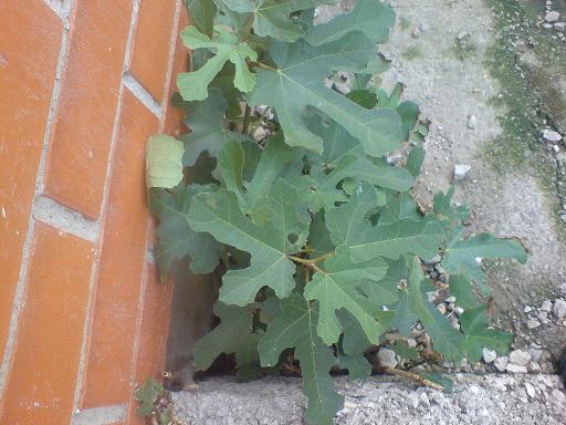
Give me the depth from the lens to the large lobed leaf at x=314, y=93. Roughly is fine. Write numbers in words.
seventy-eight centimetres
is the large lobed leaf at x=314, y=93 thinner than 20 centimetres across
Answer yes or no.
yes
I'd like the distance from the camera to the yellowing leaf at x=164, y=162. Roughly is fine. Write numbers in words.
seventy-six centimetres
